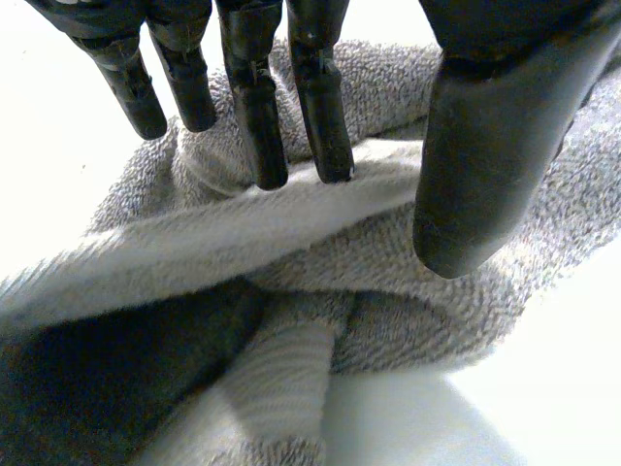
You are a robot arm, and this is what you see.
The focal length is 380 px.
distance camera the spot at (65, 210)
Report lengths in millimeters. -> about 590 mm
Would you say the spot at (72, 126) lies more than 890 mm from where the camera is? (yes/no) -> no
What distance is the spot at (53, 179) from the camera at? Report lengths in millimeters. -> about 574 mm
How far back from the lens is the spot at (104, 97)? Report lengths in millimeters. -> about 578 mm
